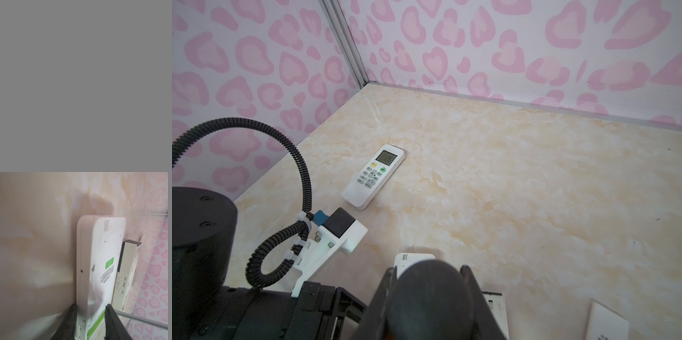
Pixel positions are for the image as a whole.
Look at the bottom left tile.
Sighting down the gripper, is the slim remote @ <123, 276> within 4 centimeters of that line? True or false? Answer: False
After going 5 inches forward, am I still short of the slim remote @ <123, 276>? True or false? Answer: False
